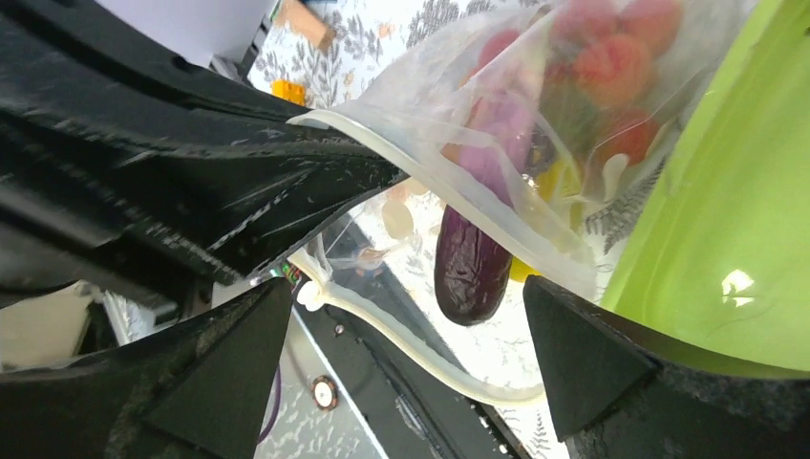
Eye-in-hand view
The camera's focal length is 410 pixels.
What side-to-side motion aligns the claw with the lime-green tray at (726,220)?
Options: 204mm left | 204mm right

204mm right

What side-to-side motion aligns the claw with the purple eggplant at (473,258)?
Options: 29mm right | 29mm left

29mm right

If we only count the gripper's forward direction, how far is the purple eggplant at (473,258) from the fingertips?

25mm

